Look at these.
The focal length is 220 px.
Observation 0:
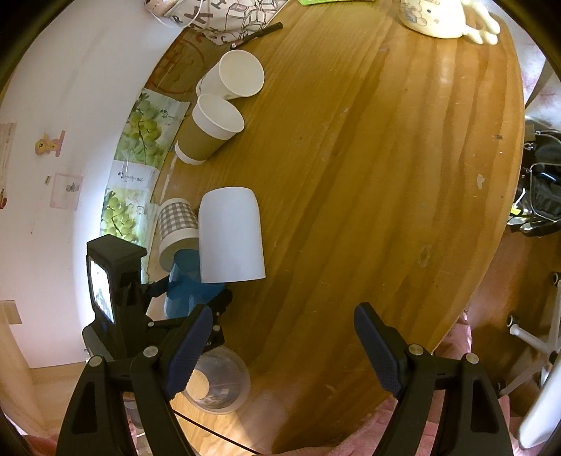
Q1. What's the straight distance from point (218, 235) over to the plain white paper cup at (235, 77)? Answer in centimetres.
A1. 20.2 centimeters

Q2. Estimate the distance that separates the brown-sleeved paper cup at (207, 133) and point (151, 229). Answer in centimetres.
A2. 27.1 centimeters

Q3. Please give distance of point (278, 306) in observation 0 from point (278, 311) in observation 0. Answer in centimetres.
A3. 0.5 centimeters

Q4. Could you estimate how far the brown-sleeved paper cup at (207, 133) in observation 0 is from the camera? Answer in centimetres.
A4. 21.7 centimeters

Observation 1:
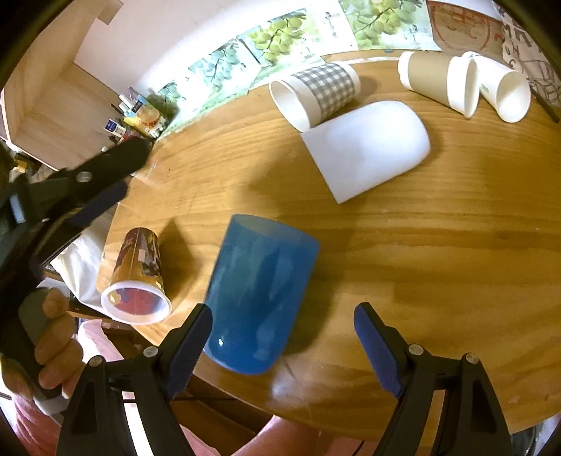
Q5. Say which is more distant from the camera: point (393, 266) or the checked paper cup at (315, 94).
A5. the checked paper cup at (315, 94)

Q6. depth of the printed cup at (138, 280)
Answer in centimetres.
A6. 18.2 centimeters

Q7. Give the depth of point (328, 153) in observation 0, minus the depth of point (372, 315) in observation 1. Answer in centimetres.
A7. 9.3 centimeters

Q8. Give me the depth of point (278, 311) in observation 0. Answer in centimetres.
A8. 22.0 centimeters

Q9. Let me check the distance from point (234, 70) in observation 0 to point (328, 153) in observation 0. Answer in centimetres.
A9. 16.7 centimeters

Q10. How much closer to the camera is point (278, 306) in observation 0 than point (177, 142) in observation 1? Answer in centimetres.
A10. 17.5 centimeters

